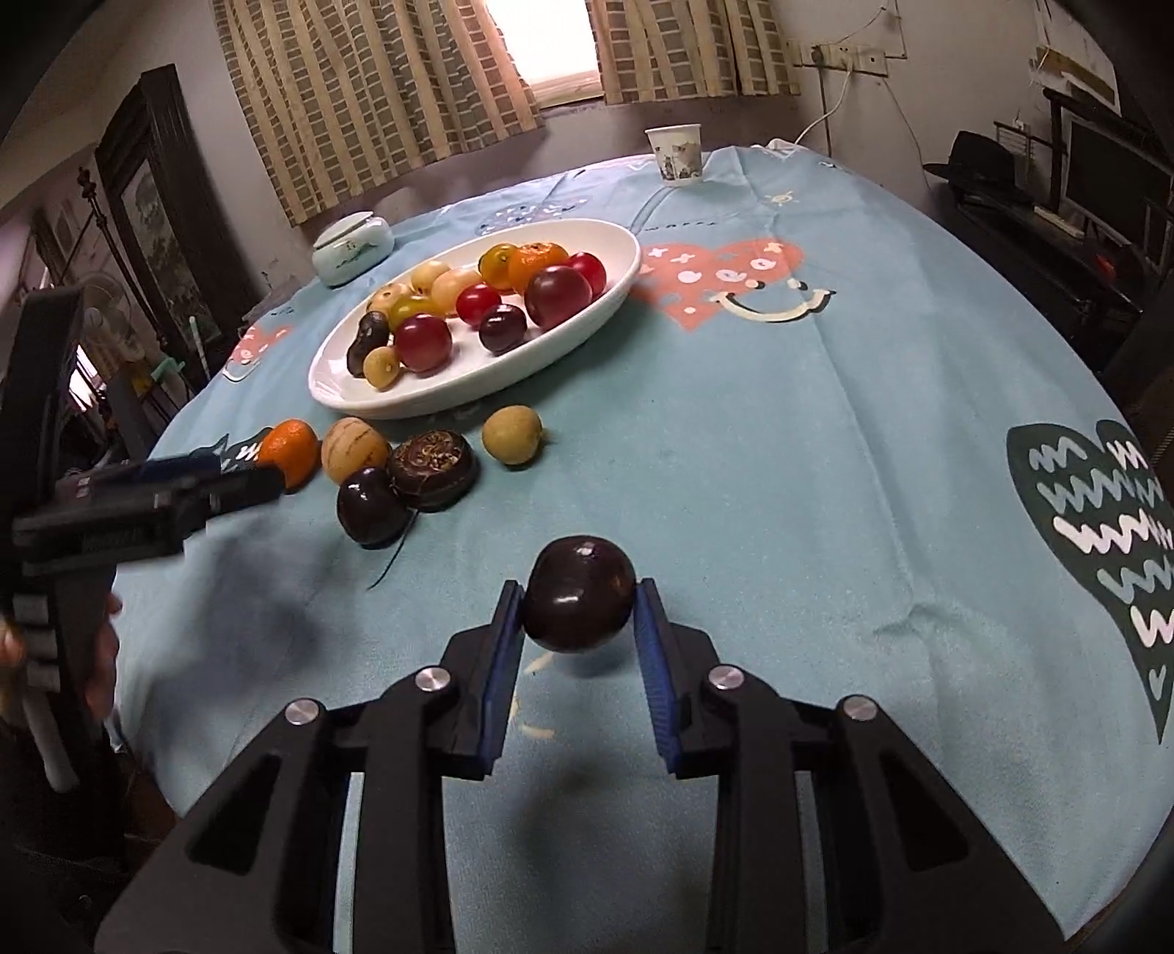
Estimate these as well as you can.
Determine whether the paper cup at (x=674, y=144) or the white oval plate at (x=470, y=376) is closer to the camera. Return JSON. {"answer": "white oval plate"}
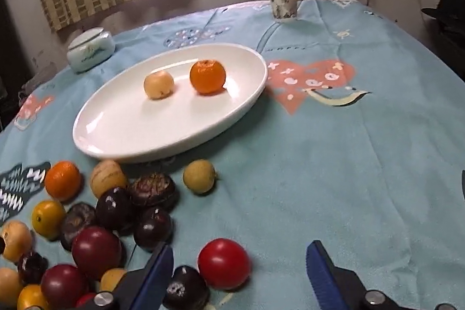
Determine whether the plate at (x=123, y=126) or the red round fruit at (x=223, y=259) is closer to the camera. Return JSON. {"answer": "red round fruit"}
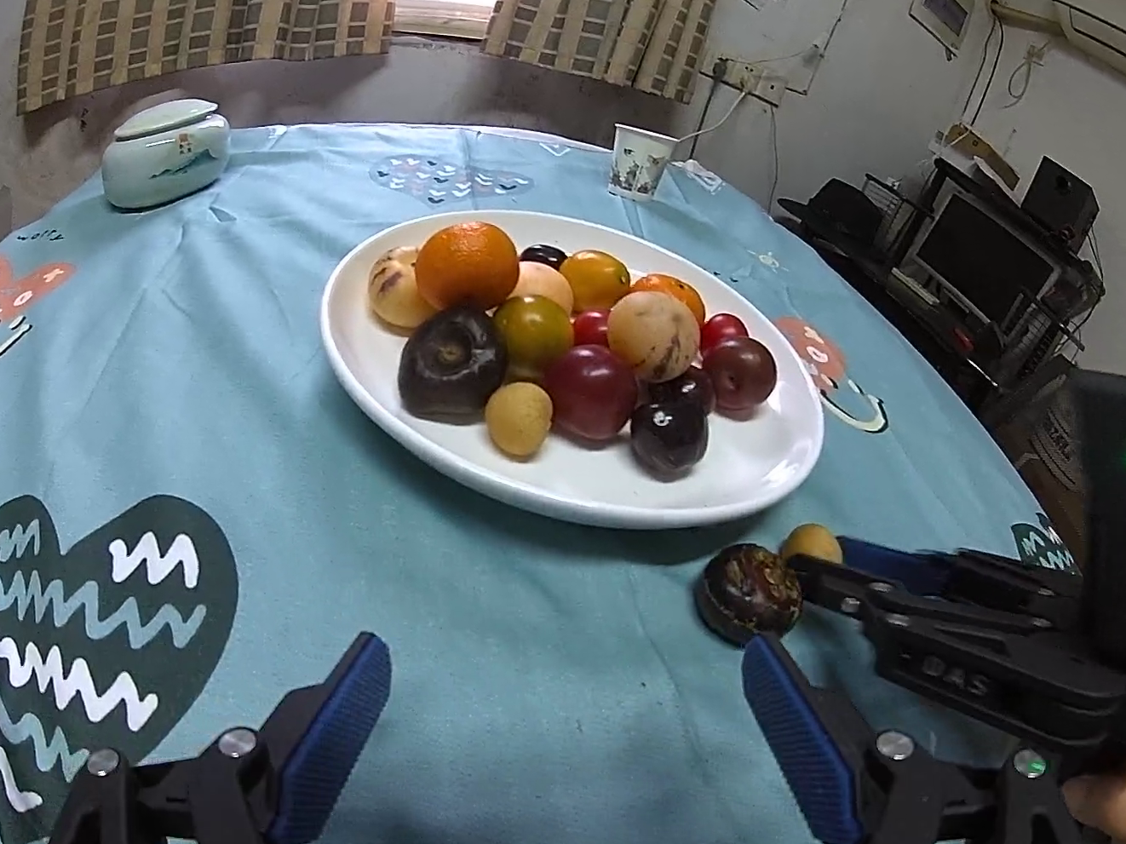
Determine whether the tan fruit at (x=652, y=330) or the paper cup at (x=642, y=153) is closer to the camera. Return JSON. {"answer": "tan fruit"}
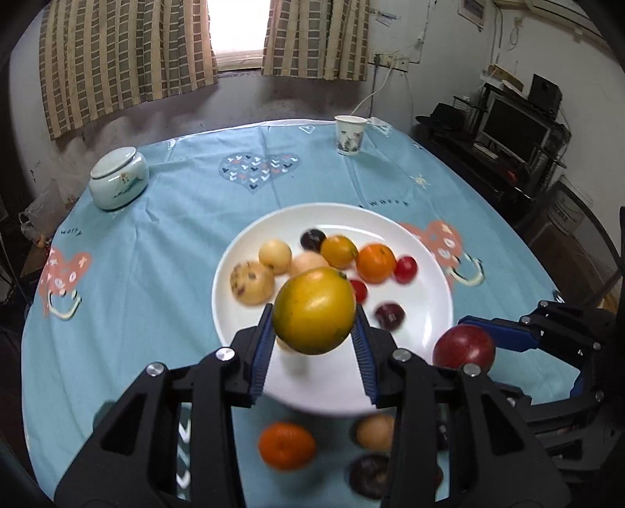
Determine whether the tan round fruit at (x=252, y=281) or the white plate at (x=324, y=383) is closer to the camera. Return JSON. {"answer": "white plate"}
